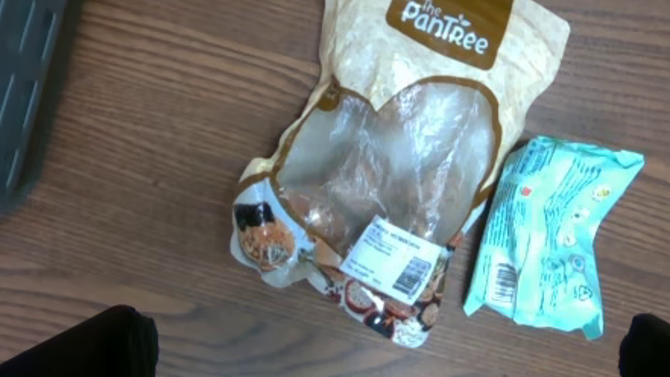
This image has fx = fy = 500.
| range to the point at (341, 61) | 27 centimetres |
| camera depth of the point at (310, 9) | 31 centimetres |
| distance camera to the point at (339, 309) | 31 centimetres |
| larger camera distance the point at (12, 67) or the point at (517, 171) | The point at (517, 171) |
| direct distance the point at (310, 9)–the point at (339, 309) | 19 centimetres |
